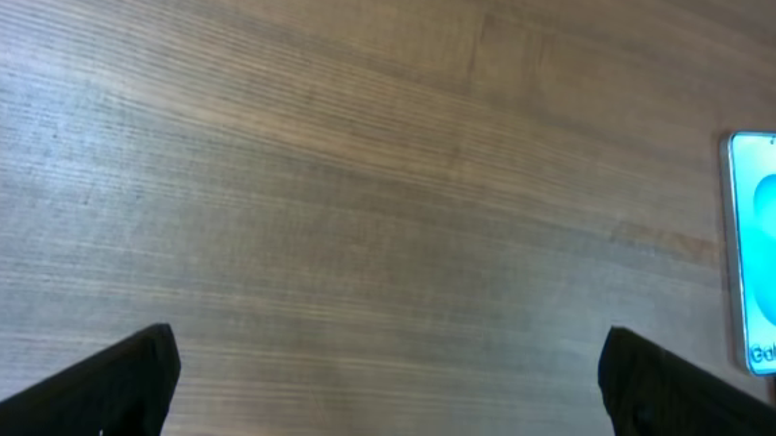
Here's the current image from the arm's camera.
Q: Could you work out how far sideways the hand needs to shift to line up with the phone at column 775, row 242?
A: Right by 23.4 centimeters
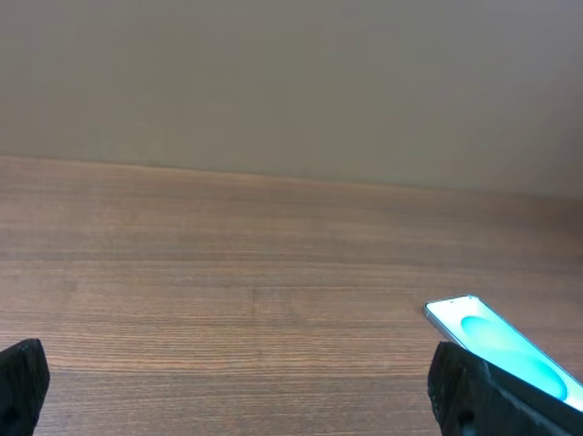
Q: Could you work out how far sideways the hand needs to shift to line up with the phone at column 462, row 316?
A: Right by 21.1 centimeters
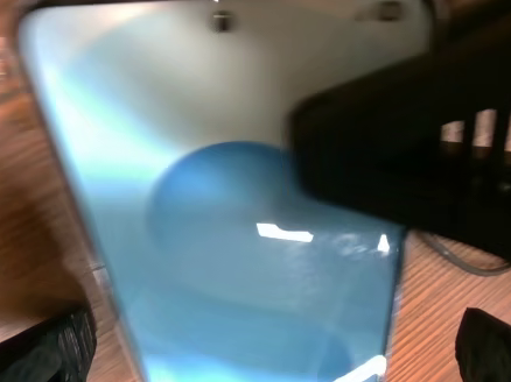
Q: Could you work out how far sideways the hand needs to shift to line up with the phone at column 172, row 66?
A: Left by 2.0 centimeters
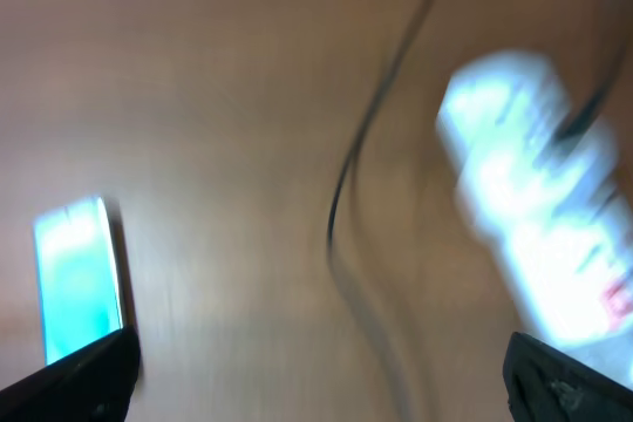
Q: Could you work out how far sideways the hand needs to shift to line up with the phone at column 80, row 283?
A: Left by 19.3 centimeters
